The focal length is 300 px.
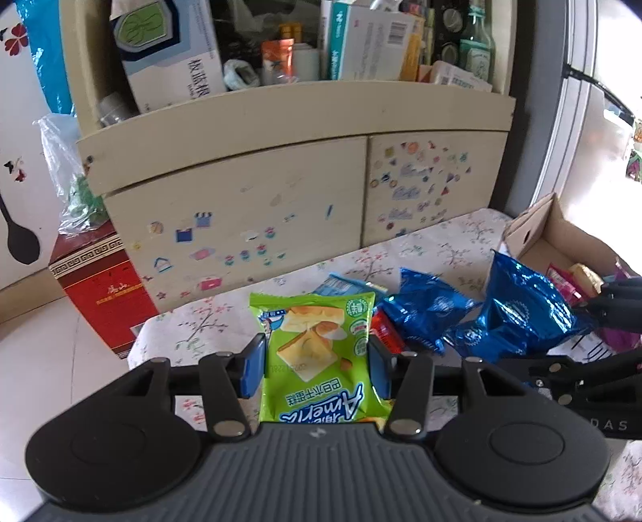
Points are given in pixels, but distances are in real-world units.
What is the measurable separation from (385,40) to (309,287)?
277 millimetres

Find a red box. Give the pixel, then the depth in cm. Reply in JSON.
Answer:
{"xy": [100, 289], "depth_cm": 43.6}

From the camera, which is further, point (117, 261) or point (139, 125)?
point (117, 261)

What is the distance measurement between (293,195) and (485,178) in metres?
0.315

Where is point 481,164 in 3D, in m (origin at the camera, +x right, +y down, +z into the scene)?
(0.245, -0.157, 0.379)

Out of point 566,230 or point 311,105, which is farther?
point 566,230

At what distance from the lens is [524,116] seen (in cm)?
38.0

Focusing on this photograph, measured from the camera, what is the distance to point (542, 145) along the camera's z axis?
1.215 ft

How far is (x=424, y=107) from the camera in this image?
285 mm

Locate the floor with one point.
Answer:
(48, 361)

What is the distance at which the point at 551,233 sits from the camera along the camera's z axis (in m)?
0.347

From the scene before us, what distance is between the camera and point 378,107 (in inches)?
10.49

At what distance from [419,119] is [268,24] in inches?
7.92

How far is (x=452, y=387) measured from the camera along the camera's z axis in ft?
0.286

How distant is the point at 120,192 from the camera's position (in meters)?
0.217

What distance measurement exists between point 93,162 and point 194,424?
23.8 cm

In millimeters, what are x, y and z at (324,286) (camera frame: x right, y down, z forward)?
(7, 18, 312)

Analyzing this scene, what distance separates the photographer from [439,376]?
90 millimetres
